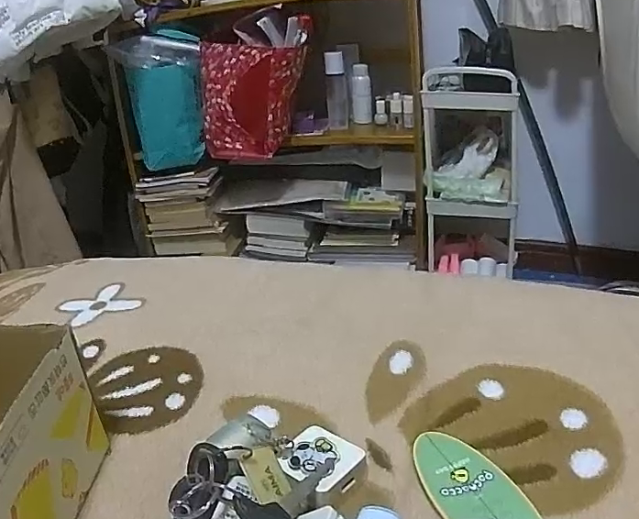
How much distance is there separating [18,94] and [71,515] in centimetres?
116.6

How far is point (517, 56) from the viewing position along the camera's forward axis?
4.226ft

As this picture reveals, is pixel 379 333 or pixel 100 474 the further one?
pixel 379 333

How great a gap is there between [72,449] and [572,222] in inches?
54.81

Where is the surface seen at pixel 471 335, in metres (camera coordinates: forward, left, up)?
(0.494, -0.137, -0.065)

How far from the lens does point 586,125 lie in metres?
1.302

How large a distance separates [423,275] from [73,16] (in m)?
0.776

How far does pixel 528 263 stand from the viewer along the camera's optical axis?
1486 millimetres

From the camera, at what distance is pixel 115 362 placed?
49.2cm

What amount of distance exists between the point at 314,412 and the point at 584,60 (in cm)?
121.2

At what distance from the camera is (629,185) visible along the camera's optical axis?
1.326 metres

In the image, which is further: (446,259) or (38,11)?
(446,259)

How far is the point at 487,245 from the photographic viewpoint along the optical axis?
1338mm

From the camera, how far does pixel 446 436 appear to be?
14.79 inches

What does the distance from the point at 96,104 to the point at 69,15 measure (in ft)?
1.694

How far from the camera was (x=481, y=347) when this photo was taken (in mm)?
476

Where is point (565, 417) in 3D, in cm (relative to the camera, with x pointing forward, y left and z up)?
(38.1, -18.4, -11.2)

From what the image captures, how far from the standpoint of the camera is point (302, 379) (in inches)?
17.90

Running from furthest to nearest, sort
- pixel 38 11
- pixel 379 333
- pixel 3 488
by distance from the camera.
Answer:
1. pixel 38 11
2. pixel 379 333
3. pixel 3 488

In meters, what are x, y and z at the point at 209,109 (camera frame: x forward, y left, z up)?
(1.142, 0.226, 0.319)

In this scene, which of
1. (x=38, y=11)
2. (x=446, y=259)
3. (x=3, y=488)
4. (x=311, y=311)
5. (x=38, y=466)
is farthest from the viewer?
(x=446, y=259)

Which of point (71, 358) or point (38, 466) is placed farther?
point (71, 358)

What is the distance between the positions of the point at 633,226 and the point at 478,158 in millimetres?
555
